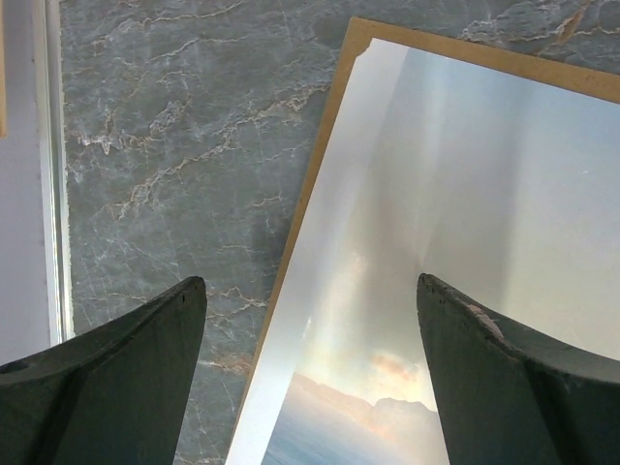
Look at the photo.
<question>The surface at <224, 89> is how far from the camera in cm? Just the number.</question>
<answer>17</answer>
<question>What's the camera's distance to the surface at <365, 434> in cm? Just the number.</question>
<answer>17</answer>
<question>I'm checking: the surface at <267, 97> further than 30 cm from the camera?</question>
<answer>No</answer>
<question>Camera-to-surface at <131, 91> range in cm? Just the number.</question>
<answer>19</answer>
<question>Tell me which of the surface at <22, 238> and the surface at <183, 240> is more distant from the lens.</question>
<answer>surface at <22, 238></answer>
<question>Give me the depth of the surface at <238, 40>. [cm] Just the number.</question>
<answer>17</answer>
